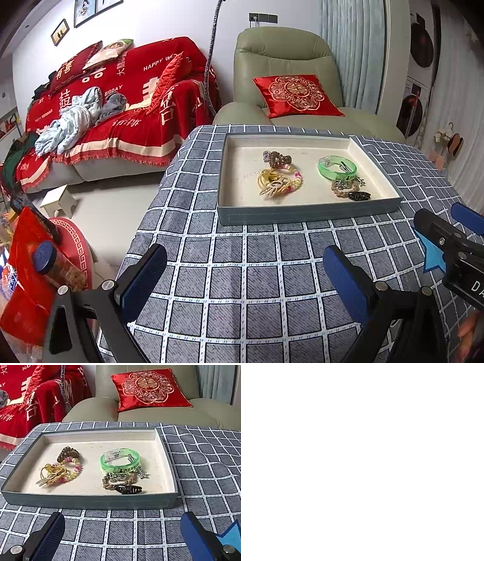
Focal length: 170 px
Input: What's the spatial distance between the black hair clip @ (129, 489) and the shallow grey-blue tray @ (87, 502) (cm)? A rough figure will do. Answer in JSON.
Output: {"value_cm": 7}
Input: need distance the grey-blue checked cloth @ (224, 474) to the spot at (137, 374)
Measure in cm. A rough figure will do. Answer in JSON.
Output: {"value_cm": 91}
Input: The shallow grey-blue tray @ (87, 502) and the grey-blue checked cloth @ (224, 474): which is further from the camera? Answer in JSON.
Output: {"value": "grey-blue checked cloth"}
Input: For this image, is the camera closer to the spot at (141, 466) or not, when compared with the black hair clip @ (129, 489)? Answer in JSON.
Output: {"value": false}
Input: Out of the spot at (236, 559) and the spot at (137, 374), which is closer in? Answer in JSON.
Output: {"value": "spot at (236, 559)"}
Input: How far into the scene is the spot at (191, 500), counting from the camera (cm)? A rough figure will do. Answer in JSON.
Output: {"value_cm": 26}
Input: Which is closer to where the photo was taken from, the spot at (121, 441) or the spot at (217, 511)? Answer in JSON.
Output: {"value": "spot at (217, 511)"}
